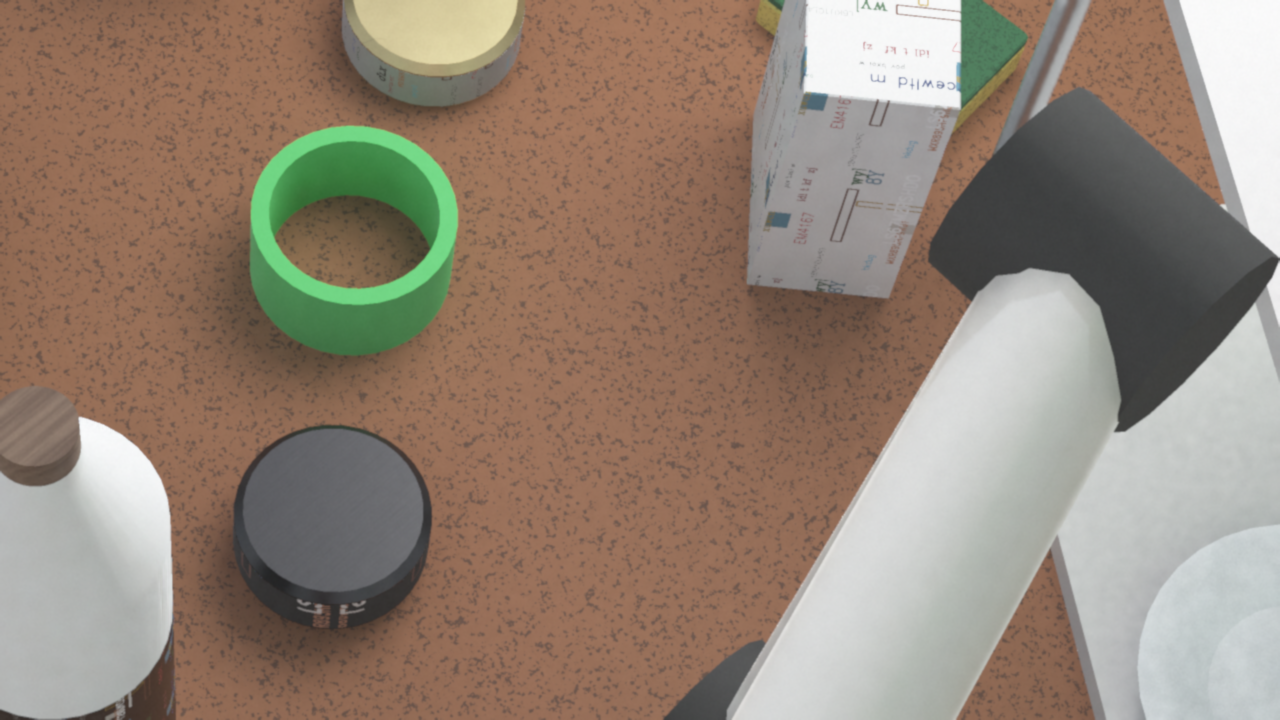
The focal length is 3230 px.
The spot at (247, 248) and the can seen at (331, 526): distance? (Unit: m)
About 0.16 meters
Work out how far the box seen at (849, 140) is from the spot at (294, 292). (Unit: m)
About 0.25 meters
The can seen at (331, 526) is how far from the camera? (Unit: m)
About 1.38 meters
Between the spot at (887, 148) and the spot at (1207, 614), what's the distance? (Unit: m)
About 0.25 meters
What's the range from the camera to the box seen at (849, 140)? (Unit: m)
About 1.38 meters
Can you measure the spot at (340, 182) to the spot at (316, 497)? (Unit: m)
About 0.17 meters
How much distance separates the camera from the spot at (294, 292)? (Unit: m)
About 1.42 meters
